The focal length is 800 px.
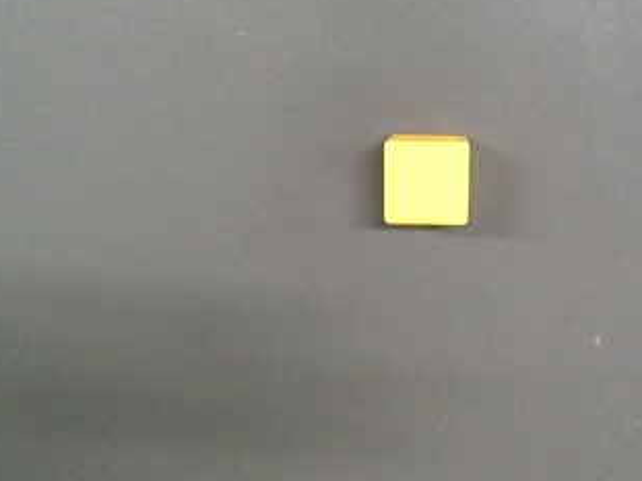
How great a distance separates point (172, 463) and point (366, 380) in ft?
0.51

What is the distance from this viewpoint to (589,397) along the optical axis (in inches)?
21.13

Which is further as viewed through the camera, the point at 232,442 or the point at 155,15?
the point at 232,442

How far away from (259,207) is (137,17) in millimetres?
143

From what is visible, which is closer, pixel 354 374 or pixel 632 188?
pixel 632 188

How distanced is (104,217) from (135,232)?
23 mm

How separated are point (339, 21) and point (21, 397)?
0.35m

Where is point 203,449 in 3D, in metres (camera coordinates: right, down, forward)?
(-0.083, 0.150, 0.584)

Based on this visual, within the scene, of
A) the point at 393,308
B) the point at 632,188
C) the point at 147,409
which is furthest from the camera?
the point at 147,409

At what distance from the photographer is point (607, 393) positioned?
1.753ft

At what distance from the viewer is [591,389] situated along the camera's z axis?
0.54 meters

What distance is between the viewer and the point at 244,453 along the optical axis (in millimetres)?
580

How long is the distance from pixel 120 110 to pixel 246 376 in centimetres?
19.8

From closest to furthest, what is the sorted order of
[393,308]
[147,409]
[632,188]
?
[632,188] → [393,308] → [147,409]

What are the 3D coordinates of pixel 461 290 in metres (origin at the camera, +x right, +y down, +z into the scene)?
(0.096, 0.034, 0.536)

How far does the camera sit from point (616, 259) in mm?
517

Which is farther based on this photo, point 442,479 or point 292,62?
point 442,479

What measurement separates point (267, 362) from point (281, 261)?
0.07 meters

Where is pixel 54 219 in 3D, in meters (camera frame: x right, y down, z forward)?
(-0.178, -0.013, 0.566)

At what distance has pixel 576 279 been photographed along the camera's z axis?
52.3cm

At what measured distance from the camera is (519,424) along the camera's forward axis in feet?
1.80

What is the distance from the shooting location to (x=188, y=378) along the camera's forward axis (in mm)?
575

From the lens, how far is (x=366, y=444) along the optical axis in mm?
566
